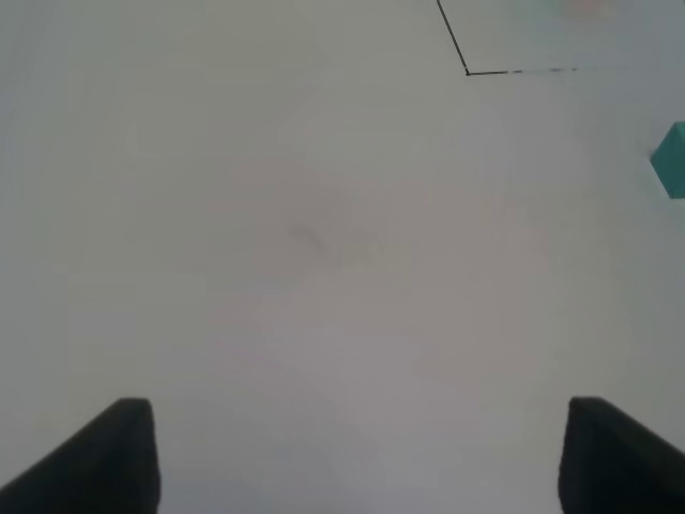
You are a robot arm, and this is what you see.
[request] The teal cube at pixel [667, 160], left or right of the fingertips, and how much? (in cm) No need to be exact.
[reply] 23 cm right
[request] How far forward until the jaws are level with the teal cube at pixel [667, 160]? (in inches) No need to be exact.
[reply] approximately 14 in
